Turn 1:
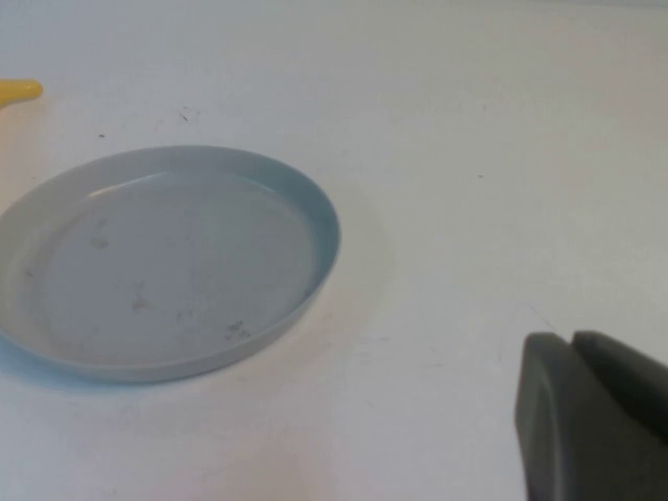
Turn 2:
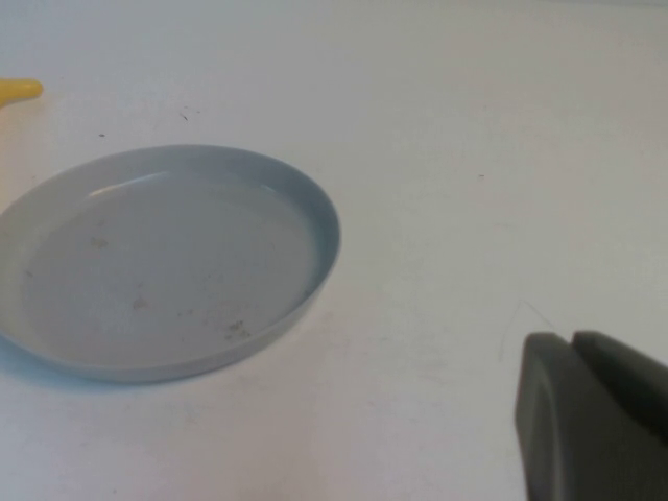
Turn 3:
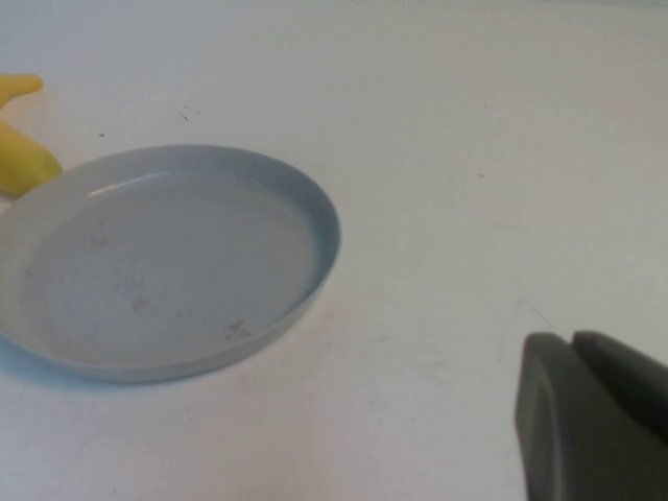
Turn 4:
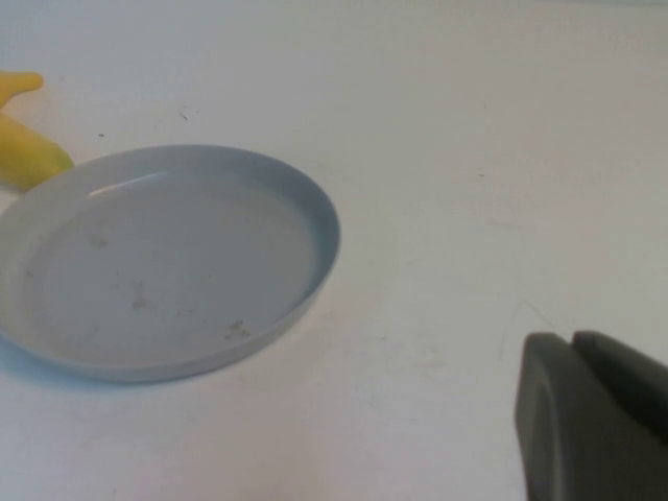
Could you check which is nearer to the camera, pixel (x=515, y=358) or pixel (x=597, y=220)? pixel (x=515, y=358)
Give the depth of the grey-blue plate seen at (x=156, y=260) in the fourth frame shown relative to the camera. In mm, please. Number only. 350
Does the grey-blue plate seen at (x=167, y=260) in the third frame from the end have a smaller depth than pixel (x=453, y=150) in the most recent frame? yes
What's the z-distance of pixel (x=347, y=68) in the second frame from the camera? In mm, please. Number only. 563
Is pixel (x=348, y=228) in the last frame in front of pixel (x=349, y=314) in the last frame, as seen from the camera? no
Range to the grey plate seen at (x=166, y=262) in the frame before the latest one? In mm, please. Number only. 349
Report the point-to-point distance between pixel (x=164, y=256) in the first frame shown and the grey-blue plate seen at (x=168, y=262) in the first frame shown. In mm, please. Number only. 6
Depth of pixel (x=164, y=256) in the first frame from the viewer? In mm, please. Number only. 354
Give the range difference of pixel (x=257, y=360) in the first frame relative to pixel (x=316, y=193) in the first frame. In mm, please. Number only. -76
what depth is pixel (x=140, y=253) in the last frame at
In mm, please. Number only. 354
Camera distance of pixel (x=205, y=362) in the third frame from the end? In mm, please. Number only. 291
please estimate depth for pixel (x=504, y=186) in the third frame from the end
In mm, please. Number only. 434
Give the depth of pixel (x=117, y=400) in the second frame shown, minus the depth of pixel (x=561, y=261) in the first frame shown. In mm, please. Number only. -93
